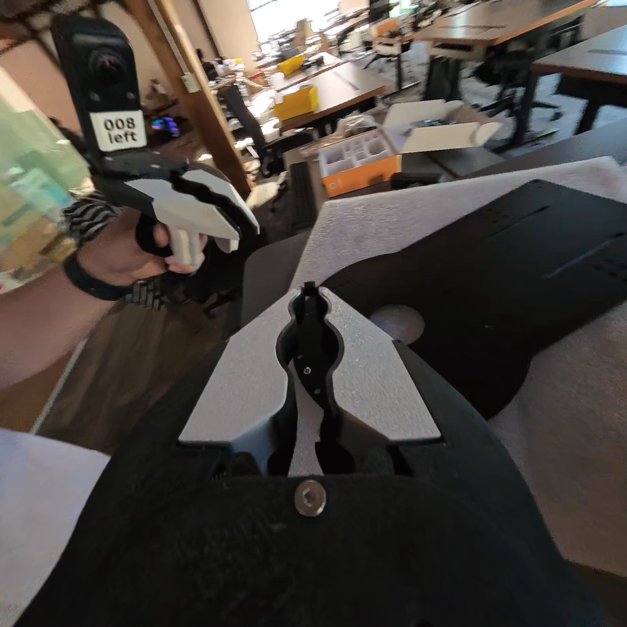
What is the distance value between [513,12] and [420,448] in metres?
3.101

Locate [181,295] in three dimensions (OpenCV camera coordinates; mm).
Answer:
(-763, -105, 1545)

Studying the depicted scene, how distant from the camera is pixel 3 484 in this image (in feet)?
0.644

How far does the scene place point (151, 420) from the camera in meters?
0.069

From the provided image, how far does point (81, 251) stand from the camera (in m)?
0.263

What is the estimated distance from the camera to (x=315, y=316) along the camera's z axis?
0.726 ft

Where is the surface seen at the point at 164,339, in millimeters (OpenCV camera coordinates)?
(-1099, 191, 1969)

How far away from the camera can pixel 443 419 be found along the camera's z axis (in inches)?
2.70

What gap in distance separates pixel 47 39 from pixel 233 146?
4387 millimetres

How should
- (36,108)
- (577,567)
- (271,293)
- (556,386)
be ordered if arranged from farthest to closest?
(36,108)
(271,293)
(556,386)
(577,567)

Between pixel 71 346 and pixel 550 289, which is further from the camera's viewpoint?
pixel 71 346

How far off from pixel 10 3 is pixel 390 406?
753.1 centimetres

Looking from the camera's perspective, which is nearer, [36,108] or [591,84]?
[591,84]

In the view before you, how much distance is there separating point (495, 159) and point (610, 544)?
1.160 m

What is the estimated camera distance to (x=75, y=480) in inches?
8.58

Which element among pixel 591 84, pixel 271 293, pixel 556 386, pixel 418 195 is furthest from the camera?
pixel 591 84

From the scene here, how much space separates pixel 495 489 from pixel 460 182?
31.9 centimetres

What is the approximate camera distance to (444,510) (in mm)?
48

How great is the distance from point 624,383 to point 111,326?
9.531ft

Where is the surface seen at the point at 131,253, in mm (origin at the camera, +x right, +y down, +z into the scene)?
(-170, -57, 250)

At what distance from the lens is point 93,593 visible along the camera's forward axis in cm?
4.0

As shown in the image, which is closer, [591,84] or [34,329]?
[34,329]

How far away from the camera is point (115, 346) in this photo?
211.5 centimetres
